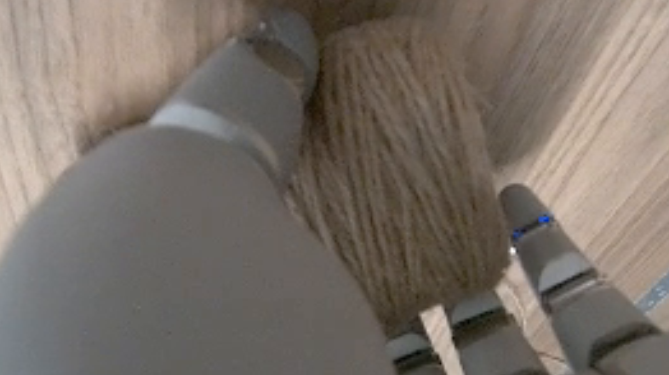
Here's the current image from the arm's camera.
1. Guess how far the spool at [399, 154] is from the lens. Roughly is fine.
Somewhere near 0.12 m.
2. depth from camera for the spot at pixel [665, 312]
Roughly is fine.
Around 0.33 m.
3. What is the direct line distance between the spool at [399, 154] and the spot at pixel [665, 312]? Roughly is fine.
Somewhere around 0.29 m.
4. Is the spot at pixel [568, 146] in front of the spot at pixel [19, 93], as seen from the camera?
no
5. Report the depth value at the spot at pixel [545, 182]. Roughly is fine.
The depth is 0.22 m.
